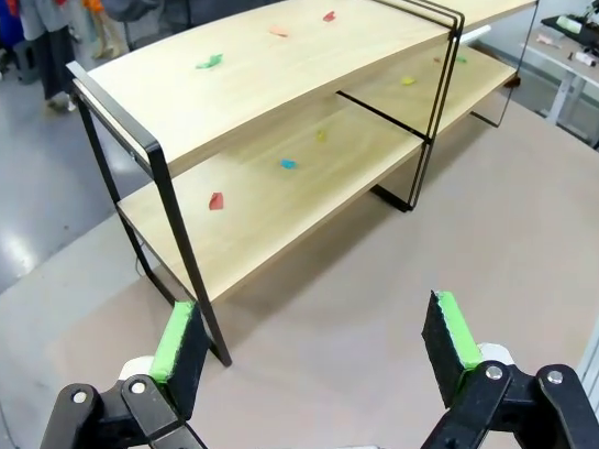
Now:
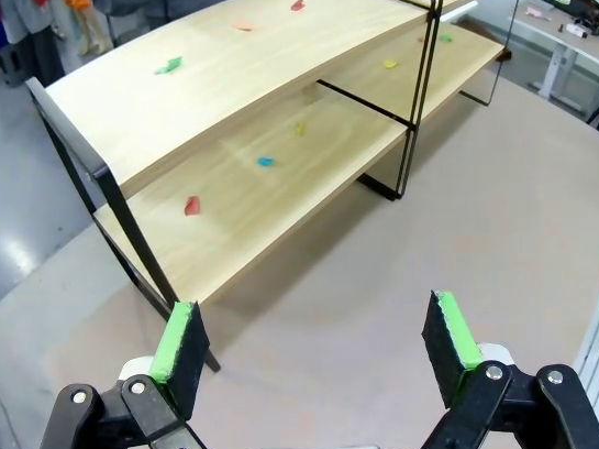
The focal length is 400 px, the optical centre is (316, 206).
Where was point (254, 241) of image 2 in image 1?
[276, 238]
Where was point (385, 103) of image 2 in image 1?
[402, 117]
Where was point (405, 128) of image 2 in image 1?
[421, 141]
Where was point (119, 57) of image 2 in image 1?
[157, 51]
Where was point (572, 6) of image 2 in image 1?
[582, 34]
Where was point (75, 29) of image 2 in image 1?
[91, 31]
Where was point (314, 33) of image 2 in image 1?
[346, 43]
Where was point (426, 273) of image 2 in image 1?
[432, 279]
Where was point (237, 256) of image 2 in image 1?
[259, 251]
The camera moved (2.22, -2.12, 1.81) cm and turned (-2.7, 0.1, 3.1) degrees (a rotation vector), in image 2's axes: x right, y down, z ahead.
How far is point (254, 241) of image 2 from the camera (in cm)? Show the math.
Match in image 1: (276, 238)
Lens distortion: small
With the camera's turn undone = (276, 238) rotated by (2.7, -0.1, -3.1) degrees = (277, 221)
Parallax in x = 277 - 254 = 23 px
Pixels from centre = 277 - 316 = -39 px
Depth = (focal length * move right - pixels from centre * move ahead) / parallax = (400 * 2.22 - (-39) * 1.81) / 23 = (888 - (-70.59)) / 23 = 958.59 / 23 = 41.7 cm
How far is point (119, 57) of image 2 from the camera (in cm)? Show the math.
Match in image 1: (157, 51)
Lens distortion: too large to triangulate
Estimated depth: about 34.2 cm
